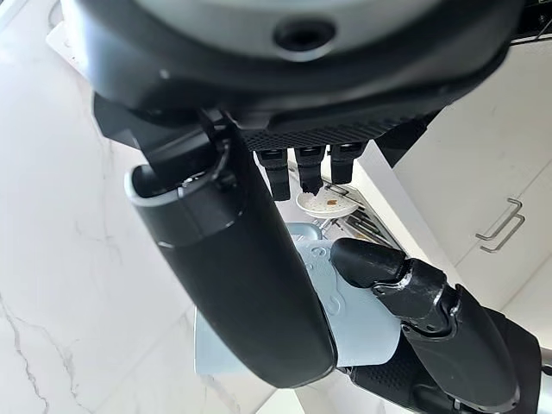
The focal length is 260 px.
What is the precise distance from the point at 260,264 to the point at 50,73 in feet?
2.677

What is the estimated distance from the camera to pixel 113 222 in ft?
2.234

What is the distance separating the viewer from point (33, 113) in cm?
61.1

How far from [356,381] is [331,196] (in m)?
0.508

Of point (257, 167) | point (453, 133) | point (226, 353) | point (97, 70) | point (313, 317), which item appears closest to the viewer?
point (97, 70)

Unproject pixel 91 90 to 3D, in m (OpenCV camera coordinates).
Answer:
(-0.444, -0.303, 0.635)

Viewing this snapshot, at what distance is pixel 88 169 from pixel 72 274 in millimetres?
268

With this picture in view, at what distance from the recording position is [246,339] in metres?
0.085

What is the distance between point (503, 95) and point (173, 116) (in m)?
0.665

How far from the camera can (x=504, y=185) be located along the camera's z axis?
1.957 ft

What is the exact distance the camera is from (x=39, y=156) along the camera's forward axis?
2.017 ft

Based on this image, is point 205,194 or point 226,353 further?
point 226,353

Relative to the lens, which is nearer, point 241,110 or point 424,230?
point 241,110

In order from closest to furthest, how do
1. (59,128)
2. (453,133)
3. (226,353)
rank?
(226,353) < (453,133) < (59,128)

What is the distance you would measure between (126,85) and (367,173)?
1.317ft

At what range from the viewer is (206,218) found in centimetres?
6.3

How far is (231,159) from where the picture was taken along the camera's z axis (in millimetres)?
61

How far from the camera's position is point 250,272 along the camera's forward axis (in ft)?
0.238

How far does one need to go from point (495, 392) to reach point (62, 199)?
820mm

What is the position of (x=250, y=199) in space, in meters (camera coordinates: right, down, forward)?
(-0.006, -0.004, 0.066)

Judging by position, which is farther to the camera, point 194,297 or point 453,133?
point 453,133

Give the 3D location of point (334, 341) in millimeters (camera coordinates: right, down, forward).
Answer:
(25, 53, 109)

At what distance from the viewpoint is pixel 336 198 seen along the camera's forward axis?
2.074 feet
